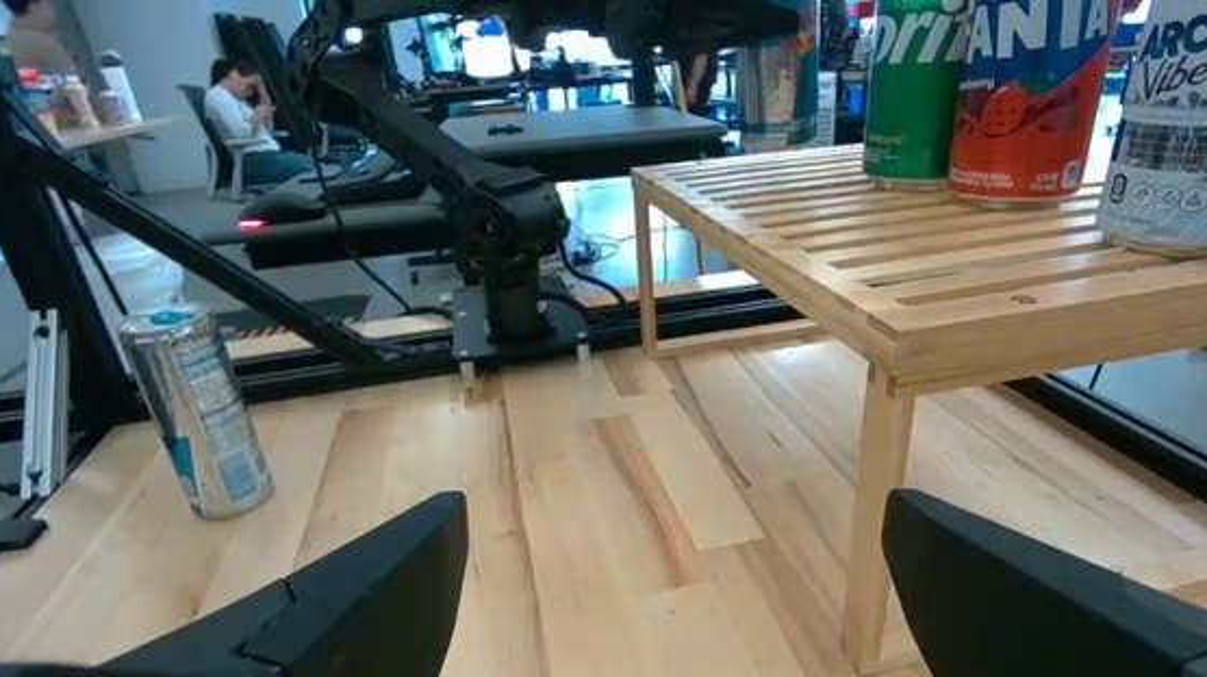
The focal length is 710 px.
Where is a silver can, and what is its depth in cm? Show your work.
Position in the image: (172, 337)
Opposite edges: (161, 310), (236, 514)
Size in pixels = √((236 - 161)² + (514 - 310)²) = 217 px
True size ≈ 13.7 cm
Distance from the camera = focal length · true size / size in pixels = 710 · 13.7 / 217 = 44.8 cm
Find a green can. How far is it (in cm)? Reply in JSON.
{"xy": [923, 79], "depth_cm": 39.5}
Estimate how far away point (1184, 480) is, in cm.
42.1
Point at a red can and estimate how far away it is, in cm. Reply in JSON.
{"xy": [1036, 40], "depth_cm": 32.7}
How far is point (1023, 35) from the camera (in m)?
0.33
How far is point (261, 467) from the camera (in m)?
0.47
